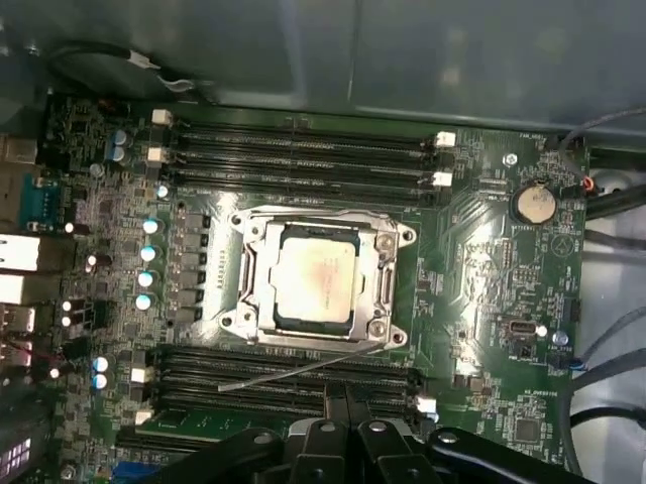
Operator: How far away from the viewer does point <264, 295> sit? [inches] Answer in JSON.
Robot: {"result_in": 8.5}
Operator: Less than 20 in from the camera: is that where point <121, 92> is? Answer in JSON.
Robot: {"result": true}
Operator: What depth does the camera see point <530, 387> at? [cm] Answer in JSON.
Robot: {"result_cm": 21.9}
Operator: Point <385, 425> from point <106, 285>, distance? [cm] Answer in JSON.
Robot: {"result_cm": 18.1}
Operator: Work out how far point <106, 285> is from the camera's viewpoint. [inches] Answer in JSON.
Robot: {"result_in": 8.9}
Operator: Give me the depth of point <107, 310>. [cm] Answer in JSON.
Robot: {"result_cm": 22.5}
